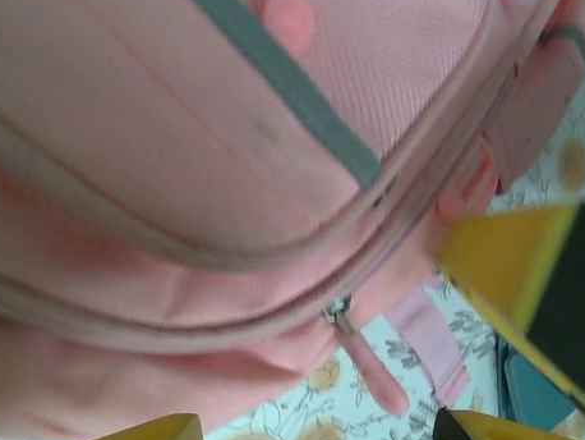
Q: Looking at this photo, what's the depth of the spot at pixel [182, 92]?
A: Approximately 4.1 in.
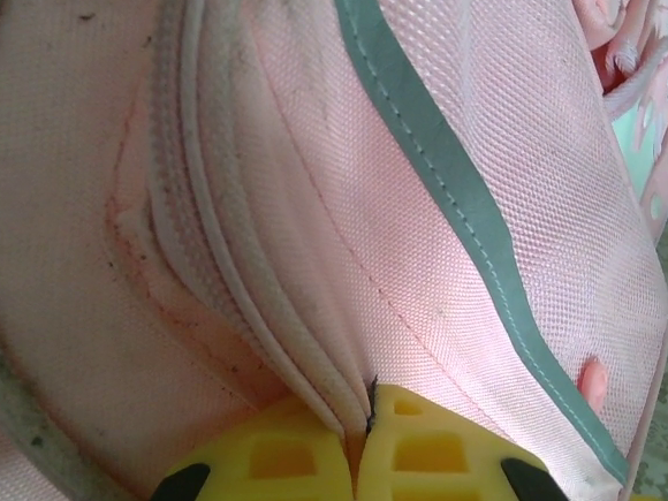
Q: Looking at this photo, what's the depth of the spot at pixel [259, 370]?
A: Approximately 3.3 in.
